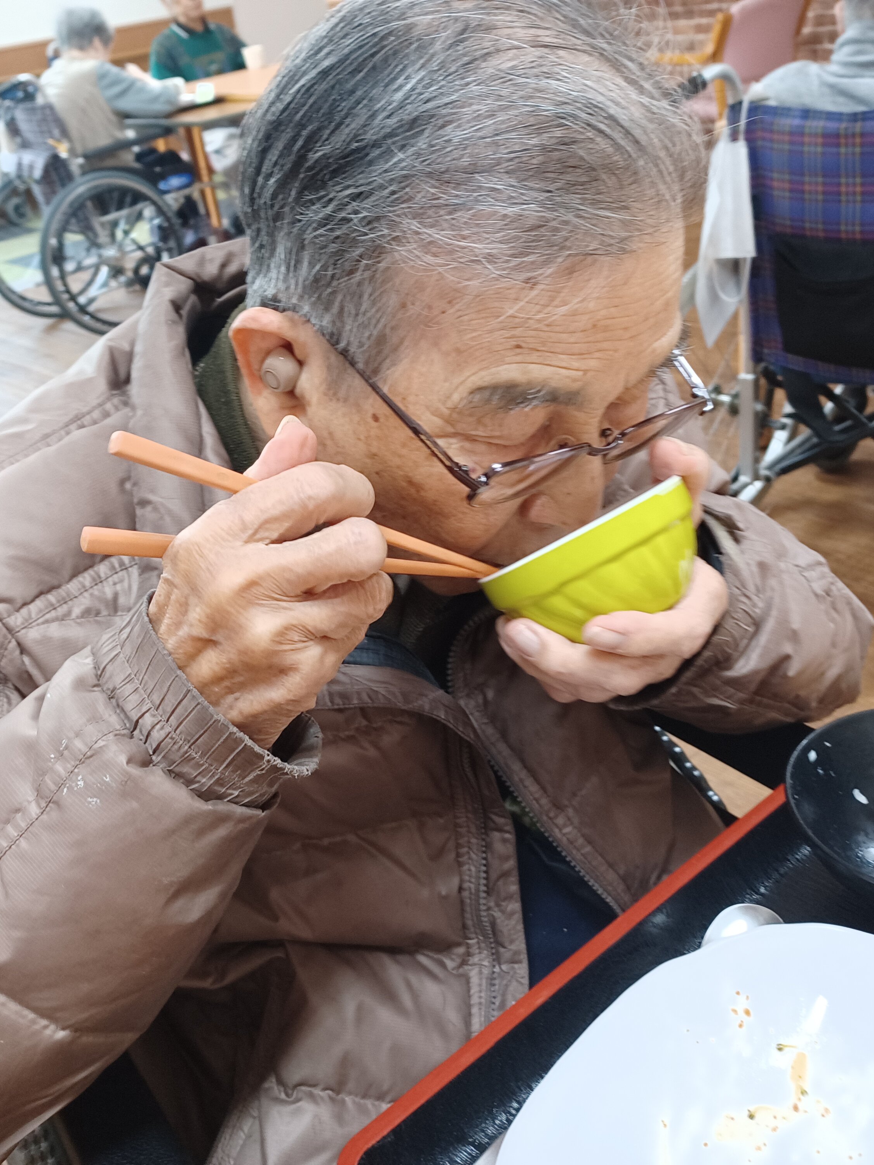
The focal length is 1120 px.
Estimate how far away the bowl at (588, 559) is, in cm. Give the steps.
Edges: (495, 607), (692, 500)
True size ≈ 9.9 cm
Size in pixels = √((692 − 495)² + (607 − 500)²) = 224 px
Depth = focal length × true size ÷ size in pixels = 1120 × 9.9 ÷ 224 = 49.5 cm
